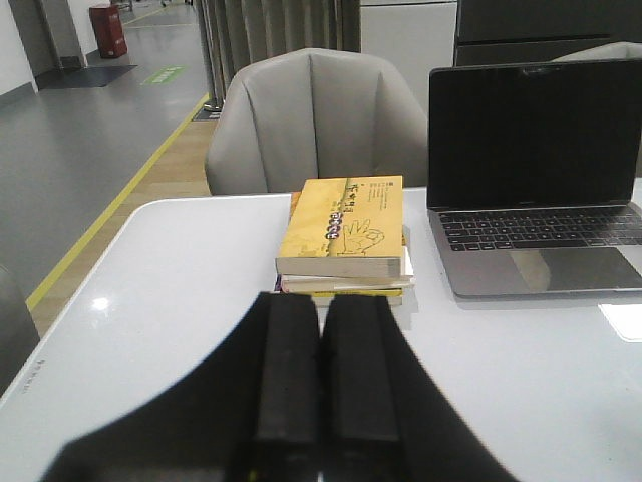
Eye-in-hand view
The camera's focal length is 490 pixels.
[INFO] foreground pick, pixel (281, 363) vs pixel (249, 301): pixel (281, 363)
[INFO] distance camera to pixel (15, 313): 691 mm
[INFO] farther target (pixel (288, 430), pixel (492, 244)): pixel (492, 244)
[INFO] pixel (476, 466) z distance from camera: 65 mm
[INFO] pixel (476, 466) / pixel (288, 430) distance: 26 mm
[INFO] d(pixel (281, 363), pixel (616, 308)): 576 mm
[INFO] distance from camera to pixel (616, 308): 551 mm
